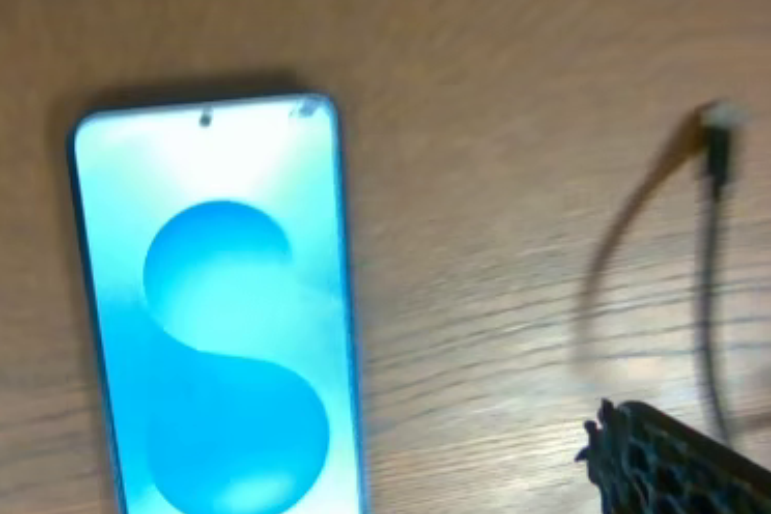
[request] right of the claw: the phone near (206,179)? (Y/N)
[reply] N
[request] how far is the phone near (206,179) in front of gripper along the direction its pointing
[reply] about 9.9 centimetres
